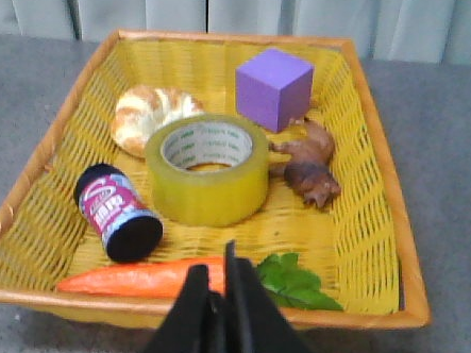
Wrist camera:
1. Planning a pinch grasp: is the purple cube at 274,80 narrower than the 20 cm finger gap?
Yes
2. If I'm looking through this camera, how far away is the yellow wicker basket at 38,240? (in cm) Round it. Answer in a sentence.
The z-distance from the camera to the yellow wicker basket at 38,240 is 39 cm.
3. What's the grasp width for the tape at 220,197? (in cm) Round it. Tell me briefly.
The width of the tape at 220,197 is 10 cm.
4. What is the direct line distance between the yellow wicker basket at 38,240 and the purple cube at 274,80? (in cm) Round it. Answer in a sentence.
The 3D distance between the yellow wicker basket at 38,240 and the purple cube at 274,80 comes to 28 cm.
